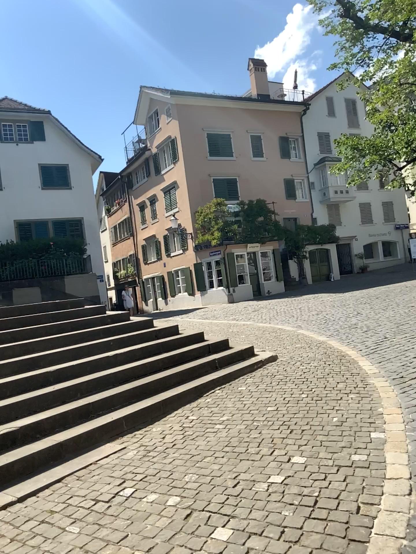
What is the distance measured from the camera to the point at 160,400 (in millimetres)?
4957

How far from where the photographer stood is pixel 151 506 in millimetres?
2822

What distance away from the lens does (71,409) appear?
14.8 feet

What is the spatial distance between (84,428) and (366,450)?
2.48 metres

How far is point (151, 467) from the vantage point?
11.1 feet

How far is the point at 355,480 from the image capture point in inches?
112

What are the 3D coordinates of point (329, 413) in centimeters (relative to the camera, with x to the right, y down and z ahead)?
(108, 124, 416)

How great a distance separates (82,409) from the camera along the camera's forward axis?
15.0ft

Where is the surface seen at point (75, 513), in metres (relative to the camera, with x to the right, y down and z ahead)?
(-0.83, 1.48, 2.87)

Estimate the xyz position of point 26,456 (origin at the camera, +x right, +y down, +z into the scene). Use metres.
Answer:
(-1.46, 1.45, 3.69)

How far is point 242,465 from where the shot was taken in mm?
3260

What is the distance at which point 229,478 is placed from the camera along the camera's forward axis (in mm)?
3070

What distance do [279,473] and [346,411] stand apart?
1332mm

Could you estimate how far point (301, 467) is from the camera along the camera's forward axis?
10.2 feet
